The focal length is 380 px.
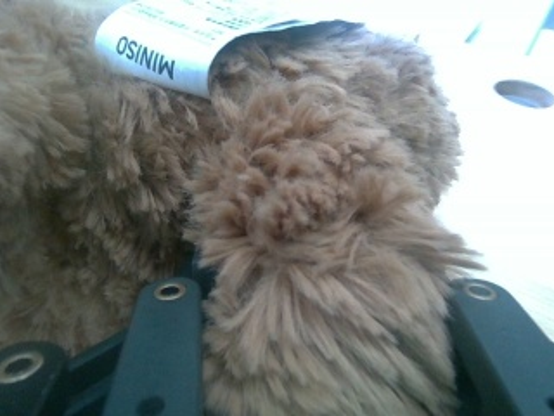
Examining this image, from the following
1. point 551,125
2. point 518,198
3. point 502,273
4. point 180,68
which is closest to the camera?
point 180,68

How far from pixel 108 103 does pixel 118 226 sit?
0.098 ft

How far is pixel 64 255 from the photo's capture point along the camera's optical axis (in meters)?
0.091

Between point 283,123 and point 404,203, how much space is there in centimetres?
2.9

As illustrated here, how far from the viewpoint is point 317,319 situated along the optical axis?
0.216 ft

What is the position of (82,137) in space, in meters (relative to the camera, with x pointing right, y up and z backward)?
(-0.047, 0.017, -0.089)

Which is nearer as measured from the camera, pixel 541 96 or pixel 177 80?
pixel 177 80

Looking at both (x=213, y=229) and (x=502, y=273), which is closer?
(x=213, y=229)

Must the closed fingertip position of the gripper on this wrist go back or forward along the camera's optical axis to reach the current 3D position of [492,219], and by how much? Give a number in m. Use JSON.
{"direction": "forward", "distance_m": 0.101}

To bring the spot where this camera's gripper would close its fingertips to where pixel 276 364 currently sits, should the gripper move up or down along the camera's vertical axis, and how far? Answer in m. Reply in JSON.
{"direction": "down", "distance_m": 0.020}

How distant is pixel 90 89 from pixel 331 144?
0.198ft

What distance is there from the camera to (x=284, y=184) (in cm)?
7.4

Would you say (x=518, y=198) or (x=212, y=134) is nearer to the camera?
(x=212, y=134)

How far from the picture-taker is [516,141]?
0.269 meters

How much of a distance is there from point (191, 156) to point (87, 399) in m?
0.052

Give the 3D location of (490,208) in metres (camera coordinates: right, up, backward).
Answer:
(0.123, -0.001, -0.219)

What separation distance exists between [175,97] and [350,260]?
0.055 metres

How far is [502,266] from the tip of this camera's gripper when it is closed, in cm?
13.5

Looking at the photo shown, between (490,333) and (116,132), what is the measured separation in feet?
0.284

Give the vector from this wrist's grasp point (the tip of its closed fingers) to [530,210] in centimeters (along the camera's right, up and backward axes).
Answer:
(14.0, 0.5, -10.7)

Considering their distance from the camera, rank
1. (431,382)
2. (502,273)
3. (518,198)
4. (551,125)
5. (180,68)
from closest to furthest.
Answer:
(431,382) < (180,68) < (502,273) < (518,198) < (551,125)

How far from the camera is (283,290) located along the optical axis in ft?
0.226

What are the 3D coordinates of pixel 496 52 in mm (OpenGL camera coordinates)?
(221, 156, -381)

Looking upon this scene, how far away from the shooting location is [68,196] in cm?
9.0

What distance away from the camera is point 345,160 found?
76mm

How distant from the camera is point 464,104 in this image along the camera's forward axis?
30.4 centimetres

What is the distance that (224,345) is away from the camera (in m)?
0.066
